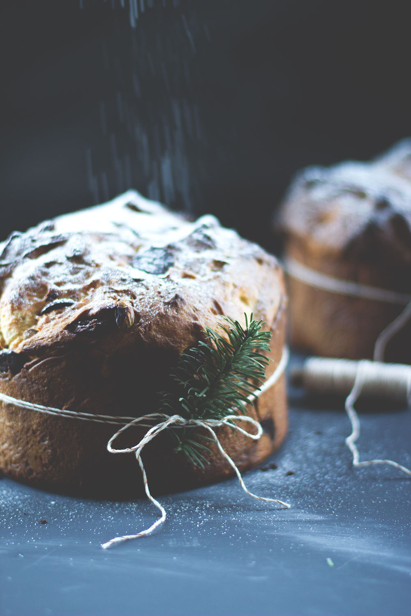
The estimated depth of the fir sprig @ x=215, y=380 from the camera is seventeen inches.
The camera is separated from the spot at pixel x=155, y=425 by seventeen inches.
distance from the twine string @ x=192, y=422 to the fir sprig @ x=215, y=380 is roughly one inch
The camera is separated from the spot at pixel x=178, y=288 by eighteen inches.
